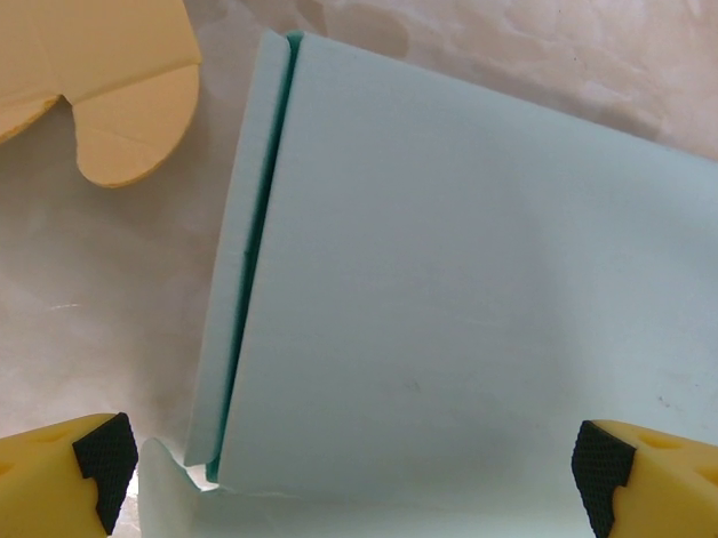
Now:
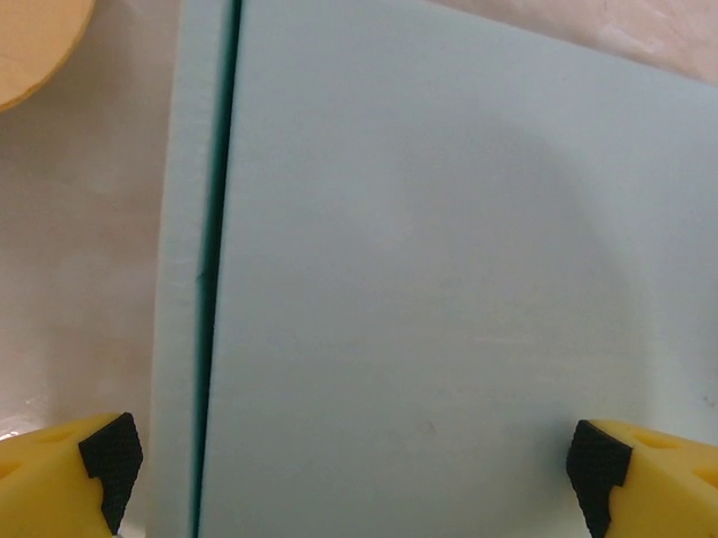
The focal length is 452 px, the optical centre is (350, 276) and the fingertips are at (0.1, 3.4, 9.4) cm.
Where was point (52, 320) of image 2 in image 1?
[156, 326]
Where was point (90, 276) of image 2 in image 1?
[185, 293]
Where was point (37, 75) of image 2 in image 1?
[162, 154]
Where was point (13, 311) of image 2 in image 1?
[129, 320]
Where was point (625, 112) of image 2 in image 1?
[590, 159]
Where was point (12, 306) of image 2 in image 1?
[128, 316]
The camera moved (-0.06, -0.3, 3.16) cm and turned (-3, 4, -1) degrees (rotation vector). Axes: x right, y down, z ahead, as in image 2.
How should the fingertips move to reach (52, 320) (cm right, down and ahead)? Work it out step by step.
Same point in image 1: (156, 326)
Lens distortion: small
Corrected for the turn = (156, 326) rotated by (3, -4, 1) degrees = (118, 300)
Disparity in x = 118 - 52 = 66 px
Pixels from centre = 118 - 350 = -232 px
Depth = (focal length · move right - pixels from centre · move ahead) / disparity = (452 · (-0.06) - (-232) · 3.16) / 66 = (-27.12 - (-733.12)) / 66 = 706 / 66 = 10.7 cm
Right of the camera ≈ -7.2 cm
Down from the camera ≈ 1.0 cm
Offset = (right, down, depth) - fingertips = (-7.2, 1.0, 10.7) - (0.1, 3.4, 9.4) = (-7.3, -2.4, 1.3) cm
Between the fingers? no
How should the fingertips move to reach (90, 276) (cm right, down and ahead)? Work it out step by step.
Same point in image 1: (185, 293)
Lens distortion: small
Corrected for the turn = (185, 293) rotated by (3, -4, 1) degrees = (148, 266)
Disparity in x = 148 - 90 = 58 px
Pixels from centre = 148 - 350 = -202 px
Depth = (focal length · move right - pixels from centre · move ahead) / disparity = (452 · (-0.06) - (-202) · 3.16) / 58 = (-27.12 - (-638.32)) / 58 = 611.2 / 58 = 10.5 cm
Right of the camera = (x - centre x) · depth / focal length = (90 - 350) · 10.5 / 452 = -6.0 cm
Down from the camera = (y - centre y) · depth / focal length = (276 - 276) · 10.5 / 452 = 0.0 cm
Offset = (right, down, depth) - fingertips = (-6.0, 0.0, 10.5) - (0.1, 3.4, 9.4) = (-6.1, -3.4, 1.1) cm
Between the fingers? no
